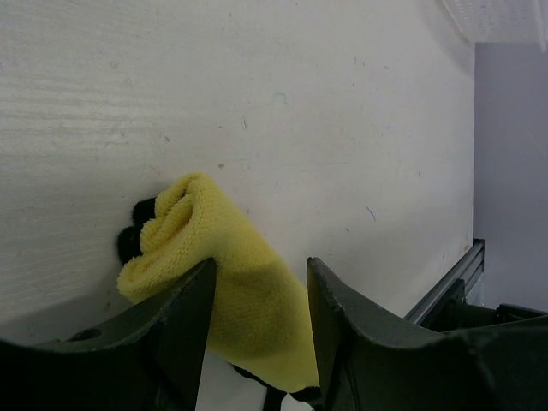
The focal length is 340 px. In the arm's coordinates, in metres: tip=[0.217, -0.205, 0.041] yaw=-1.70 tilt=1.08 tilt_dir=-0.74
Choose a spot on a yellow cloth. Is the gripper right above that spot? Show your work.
Yellow cloth: pixel (261, 327)
Going straight down, the gripper lands at: (255, 262)
Offset right in the picture ≈ 0.004 m
Offset up in the picture ≈ -0.031 m
Picture right, in the arm's axes = (cos(yaw), sin(yaw)) = (cos(-1.70), sin(-1.70)) = (-0.129, -0.992)
Picture up, in the arm's axes = (-sin(yaw), cos(yaw)) = (0.992, -0.129)
Move = offset right × picture right + offset up × picture up = 0.004 × (-0.129, -0.992) + (-0.031) × (0.992, -0.129) = (-0.031, 0.000) m
Goal = tip + move = (0.217, -0.205) + (-0.031, 0.000) = (0.186, -0.205) m
Distance to move = √((-0.031)² + 0.000²) = 0.031 m
Lined up (within 0.02 m)? 0.031 ≥ 0.02, so no
